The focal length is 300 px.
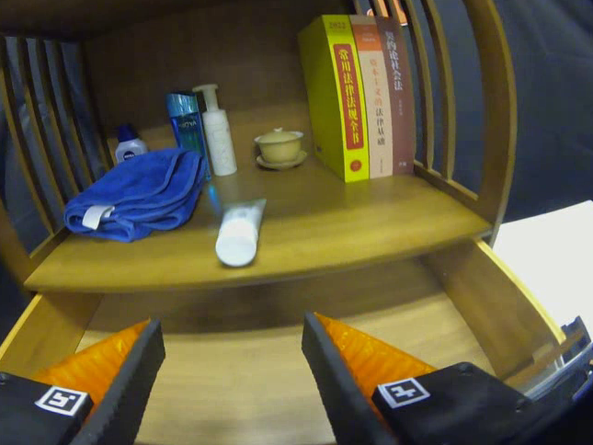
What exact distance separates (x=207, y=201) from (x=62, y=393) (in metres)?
0.415

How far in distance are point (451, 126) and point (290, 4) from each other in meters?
0.413

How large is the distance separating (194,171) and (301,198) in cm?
16.3

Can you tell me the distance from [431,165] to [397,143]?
0.068 metres

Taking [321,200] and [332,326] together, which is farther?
[321,200]

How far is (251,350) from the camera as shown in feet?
1.138

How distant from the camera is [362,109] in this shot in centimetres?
41.4

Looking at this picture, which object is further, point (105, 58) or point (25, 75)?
point (105, 58)

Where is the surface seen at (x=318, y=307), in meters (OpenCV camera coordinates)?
(0.035, 0.136, 0.410)

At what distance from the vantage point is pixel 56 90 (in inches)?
13.69

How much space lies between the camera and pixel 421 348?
1.060ft

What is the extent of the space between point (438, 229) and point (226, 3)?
574 millimetres

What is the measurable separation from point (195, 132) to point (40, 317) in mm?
429

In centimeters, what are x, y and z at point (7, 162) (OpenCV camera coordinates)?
(-83.4, -19.5, 56.2)

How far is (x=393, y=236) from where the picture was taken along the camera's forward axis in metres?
0.318

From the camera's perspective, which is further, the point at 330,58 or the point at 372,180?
the point at 372,180

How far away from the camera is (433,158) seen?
1.409 ft

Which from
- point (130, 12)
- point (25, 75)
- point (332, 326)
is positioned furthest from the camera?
point (130, 12)

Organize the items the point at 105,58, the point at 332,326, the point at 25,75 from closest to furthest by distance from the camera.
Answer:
the point at 332,326, the point at 25,75, the point at 105,58

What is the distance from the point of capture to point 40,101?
31.4cm

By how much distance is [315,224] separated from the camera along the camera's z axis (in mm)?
358

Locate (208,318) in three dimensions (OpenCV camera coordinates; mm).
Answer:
(-120, 160, 398)

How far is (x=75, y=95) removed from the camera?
41.1cm
